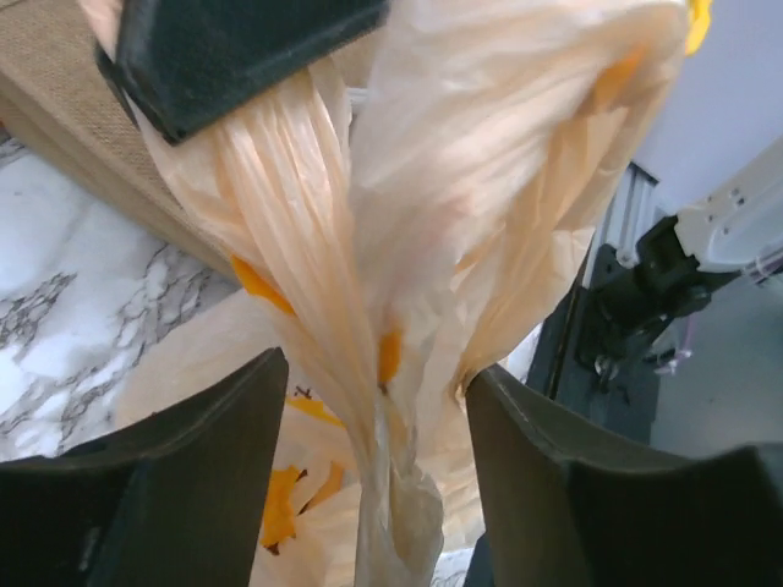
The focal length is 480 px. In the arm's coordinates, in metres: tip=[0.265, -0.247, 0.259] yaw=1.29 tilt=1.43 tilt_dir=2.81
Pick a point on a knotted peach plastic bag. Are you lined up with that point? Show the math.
Knotted peach plastic bag: at (404, 256)
Going straight down, the gripper lands at: (374, 359)
Error right in the image ≈ -0.014 m, ignoring height (the point only appears right of the landing spot because of the viewpoint)
Error up in the image ≈ -0.003 m
Image right, in the arm's axes = (cos(yaw), sin(yaw)) = (cos(1.29), sin(1.29)) = (0.277, 0.961)
Image up, in the arm's axes = (-sin(yaw), cos(yaw)) = (-0.961, 0.277)
Move = error right × image right + error up × image up = -0.014 × (0.277, 0.961) + (-0.003) × (-0.961, 0.277) = (-0.001, -0.014) m
Target = tip + move = (0.265, -0.247) + (-0.001, -0.014) = (0.264, -0.261) m
Distance to move = √((-0.001)² + (-0.014)²) = 0.014 m
Lined up (within 0.02 m)? 0.014 < 0.02, so yes
